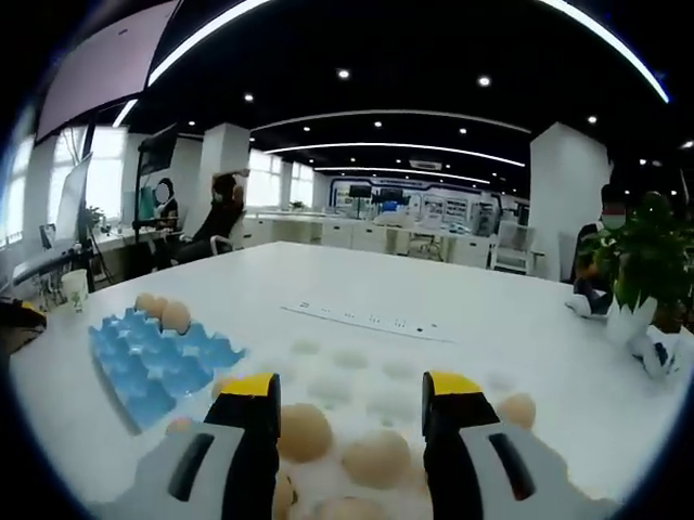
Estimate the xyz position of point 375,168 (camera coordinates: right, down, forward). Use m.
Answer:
(0.673, -2.707, 5.715)

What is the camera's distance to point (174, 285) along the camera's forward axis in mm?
421

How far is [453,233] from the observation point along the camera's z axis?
252.6cm

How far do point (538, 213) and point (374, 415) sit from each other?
12.523 ft

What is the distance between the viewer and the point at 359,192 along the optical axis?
18.319ft

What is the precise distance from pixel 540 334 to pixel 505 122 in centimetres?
409.6

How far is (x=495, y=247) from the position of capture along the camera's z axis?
2.19 metres

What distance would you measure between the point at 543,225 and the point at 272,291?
3.58 metres

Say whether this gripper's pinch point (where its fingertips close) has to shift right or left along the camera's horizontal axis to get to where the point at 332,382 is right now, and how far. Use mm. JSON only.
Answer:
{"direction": "left", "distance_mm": 27}

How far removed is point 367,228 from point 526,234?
1955mm

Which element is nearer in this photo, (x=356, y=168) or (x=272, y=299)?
(x=272, y=299)

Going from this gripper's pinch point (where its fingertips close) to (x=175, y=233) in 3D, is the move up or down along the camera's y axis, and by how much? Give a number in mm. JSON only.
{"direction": "up", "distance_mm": 402}

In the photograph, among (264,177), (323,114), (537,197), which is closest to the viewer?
(537,197)

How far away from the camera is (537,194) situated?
2539 mm

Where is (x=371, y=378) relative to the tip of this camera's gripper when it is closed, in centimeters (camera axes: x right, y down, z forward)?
(0.8, 4.5, 6.4)

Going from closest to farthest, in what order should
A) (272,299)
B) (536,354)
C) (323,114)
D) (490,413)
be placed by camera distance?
1. (490,413)
2. (536,354)
3. (272,299)
4. (323,114)

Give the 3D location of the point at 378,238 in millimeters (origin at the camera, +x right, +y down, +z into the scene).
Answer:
(318, -340, 2551)

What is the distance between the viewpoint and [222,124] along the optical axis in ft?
10.26

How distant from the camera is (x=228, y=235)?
1806mm

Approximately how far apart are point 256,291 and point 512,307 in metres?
0.58

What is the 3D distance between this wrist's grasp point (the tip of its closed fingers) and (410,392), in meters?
0.08

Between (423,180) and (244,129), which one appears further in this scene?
(423,180)

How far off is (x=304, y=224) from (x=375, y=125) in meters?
2.38

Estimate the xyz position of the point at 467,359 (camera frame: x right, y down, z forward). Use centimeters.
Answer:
(15.7, 12.1, 26.1)

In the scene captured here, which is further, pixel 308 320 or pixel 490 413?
pixel 308 320

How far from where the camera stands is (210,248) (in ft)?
5.18

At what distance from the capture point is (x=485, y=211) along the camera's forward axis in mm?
2750
